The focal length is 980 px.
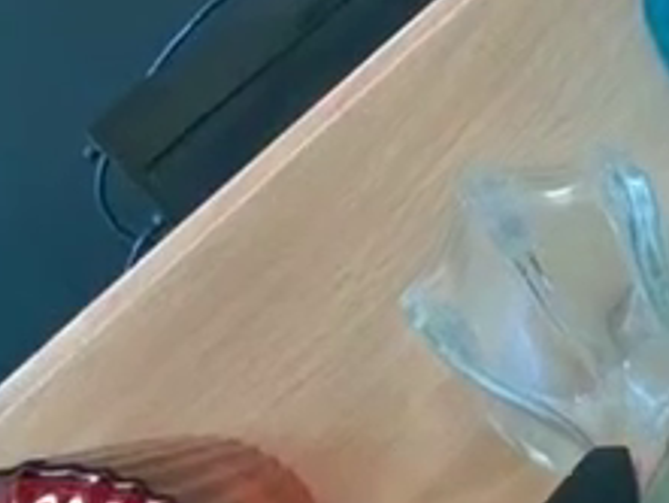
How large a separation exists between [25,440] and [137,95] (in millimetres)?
573

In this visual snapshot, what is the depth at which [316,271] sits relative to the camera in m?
0.233

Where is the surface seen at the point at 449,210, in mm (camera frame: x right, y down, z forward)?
(27, -10, 231)

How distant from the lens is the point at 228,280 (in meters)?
0.235

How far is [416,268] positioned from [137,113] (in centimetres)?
57.7

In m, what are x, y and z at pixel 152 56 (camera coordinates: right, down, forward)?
(-0.202, -0.228, 1.264)

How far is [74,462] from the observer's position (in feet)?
0.493

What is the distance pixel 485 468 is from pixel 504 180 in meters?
0.067

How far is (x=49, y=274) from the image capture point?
1246mm

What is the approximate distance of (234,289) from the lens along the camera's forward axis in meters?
0.235

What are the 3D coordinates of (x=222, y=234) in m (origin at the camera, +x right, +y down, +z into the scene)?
(-0.024, -0.003, 0.237)

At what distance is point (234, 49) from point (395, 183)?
1.856 feet

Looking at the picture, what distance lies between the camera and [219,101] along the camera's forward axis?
30.35 inches

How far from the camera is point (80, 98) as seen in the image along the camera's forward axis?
127.0 cm

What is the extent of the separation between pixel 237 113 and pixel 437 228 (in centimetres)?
55.1

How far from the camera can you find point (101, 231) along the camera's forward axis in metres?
1.242

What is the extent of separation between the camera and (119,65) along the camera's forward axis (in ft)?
4.164

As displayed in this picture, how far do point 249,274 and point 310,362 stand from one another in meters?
0.024
